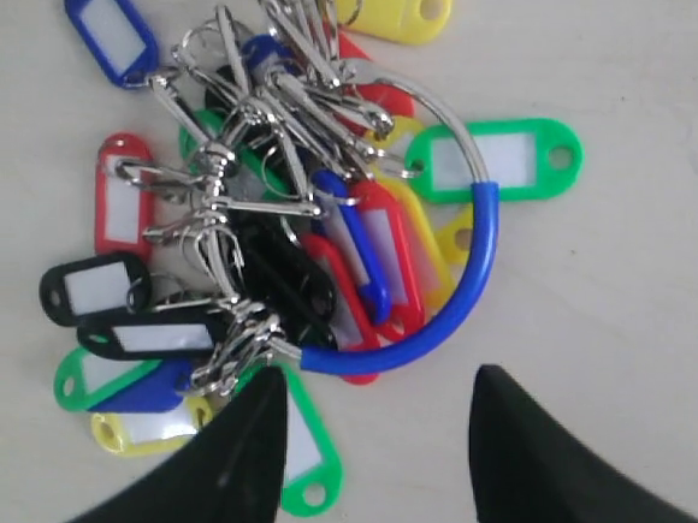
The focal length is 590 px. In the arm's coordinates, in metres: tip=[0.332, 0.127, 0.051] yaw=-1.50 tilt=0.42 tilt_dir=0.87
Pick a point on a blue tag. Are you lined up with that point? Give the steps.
Blue tag: pixel (105, 18)
Spot straight below the gripper: (427, 357)
Error right in the picture ~ -0.116 m
Error up in the picture ~ 0.102 m
Picture right, in the arm's axes = (cos(yaw), sin(yaw)) = (cos(-1.50), sin(-1.50)) = (0.071, -0.997)
Picture up, in the arm's axes = (-sin(yaw), cos(yaw)) = (0.997, 0.071)
Move = error right * picture right + error up * picture up = -0.116 * (0.071, -0.997) + 0.102 * (0.997, 0.071) = (0.093, 0.123) m
Goal = tip + move = (0.332, 0.127) + (0.093, 0.123) = (0.425, 0.250) m
Distance to move = sqrt(0.093**2 + 0.123**2) = 0.154 m
Lined up (within 0.02 m)? 0.154 >= 0.02, so no
